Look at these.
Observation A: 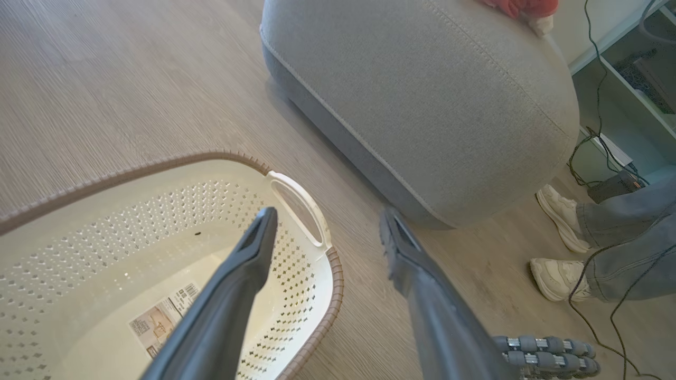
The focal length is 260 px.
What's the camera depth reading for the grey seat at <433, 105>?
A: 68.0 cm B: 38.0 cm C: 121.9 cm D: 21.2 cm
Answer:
B
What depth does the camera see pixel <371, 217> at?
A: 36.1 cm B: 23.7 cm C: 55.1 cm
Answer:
C
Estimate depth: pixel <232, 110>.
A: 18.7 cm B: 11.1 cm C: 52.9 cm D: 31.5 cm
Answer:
C
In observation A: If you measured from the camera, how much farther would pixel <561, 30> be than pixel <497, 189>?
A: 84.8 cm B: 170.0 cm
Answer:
A
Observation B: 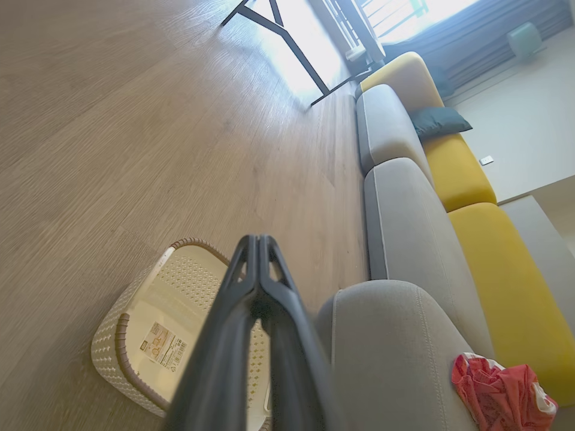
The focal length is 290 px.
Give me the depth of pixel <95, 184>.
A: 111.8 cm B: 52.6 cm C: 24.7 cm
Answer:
B
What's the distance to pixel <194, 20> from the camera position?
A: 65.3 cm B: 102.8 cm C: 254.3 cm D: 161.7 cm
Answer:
B
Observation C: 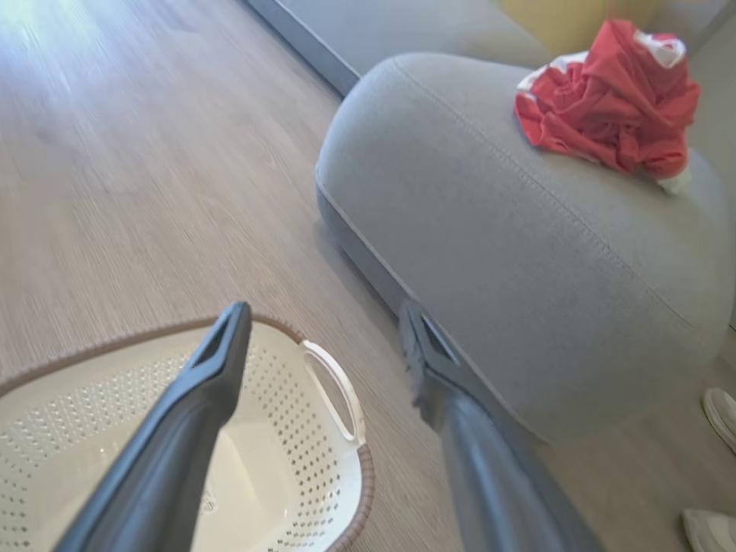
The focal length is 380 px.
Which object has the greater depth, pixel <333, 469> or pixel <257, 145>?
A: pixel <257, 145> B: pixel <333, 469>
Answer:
A
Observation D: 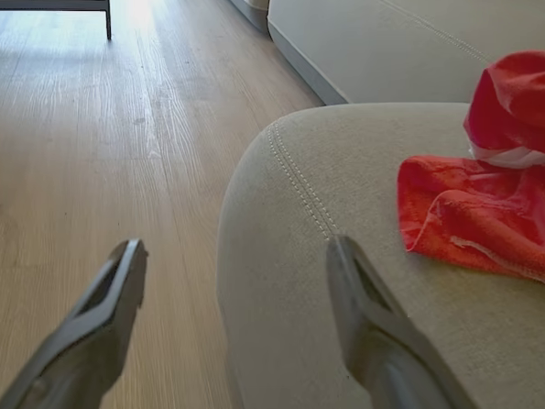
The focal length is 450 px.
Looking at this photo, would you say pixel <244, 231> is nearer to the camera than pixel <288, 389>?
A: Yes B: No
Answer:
B
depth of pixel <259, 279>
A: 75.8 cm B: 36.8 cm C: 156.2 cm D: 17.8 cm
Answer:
B
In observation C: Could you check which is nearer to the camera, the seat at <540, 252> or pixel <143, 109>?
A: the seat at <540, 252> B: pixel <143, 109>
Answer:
A
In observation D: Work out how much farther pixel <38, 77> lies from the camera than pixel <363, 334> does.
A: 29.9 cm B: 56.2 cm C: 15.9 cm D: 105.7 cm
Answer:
D
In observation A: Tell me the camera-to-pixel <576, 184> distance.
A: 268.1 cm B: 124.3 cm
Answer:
B
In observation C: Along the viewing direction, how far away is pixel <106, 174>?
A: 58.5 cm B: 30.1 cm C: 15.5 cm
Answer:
A
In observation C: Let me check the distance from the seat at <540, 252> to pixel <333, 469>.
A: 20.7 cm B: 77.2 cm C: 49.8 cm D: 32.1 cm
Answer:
D
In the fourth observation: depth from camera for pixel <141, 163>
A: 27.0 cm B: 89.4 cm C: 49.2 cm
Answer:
B
